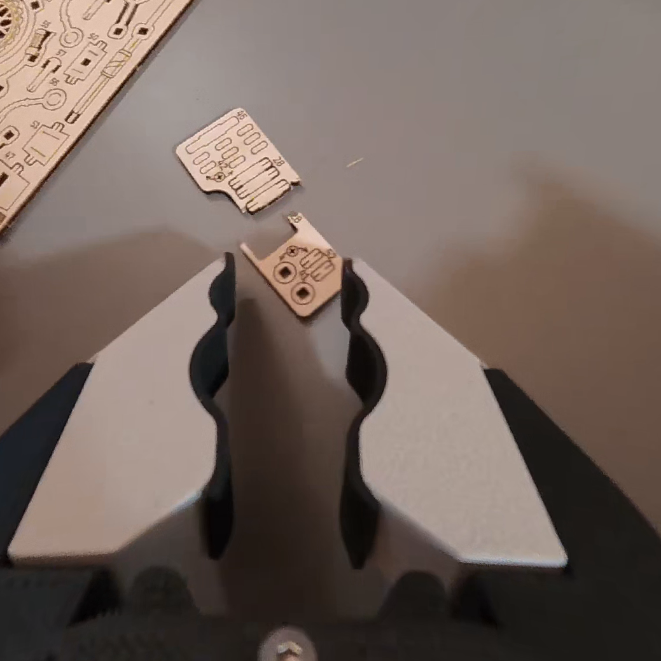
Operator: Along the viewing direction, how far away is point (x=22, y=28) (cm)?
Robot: 18.9
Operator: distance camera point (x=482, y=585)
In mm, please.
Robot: 65
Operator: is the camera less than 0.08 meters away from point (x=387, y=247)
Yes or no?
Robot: No
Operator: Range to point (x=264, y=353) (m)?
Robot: 0.155
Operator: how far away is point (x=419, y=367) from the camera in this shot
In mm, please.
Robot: 95
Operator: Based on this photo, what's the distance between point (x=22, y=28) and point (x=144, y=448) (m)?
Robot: 0.202
